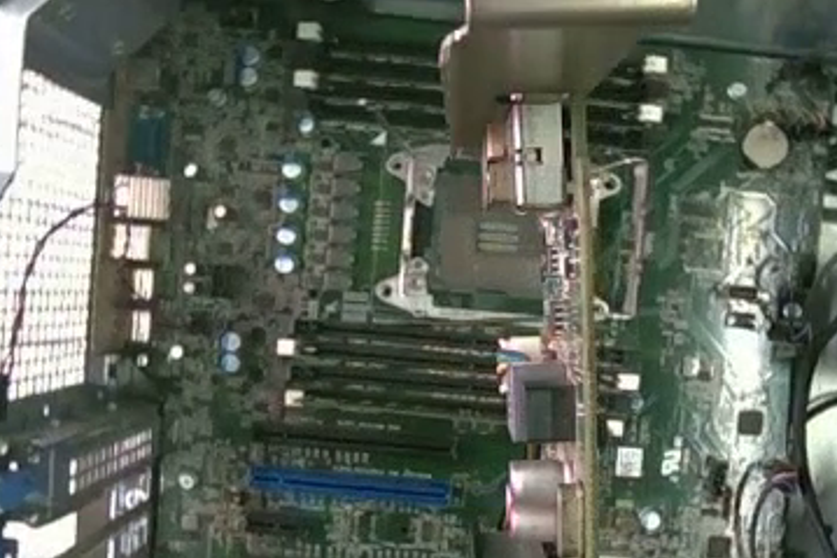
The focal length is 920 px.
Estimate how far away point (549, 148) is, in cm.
12.7
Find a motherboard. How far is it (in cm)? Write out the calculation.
Position in the image: (350, 302)
Opposite edges: (141, 362), (786, 373)
Size in the image = √((786 − 141)² + (373 − 362)²) = 645 px
True size ≈ 28.7 cm
Distance from the camera = focal length × true size ÷ size in the image = 920 × 28.7 ÷ 645 = 40.9 cm
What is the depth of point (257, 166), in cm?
40.3
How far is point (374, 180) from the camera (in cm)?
40.3
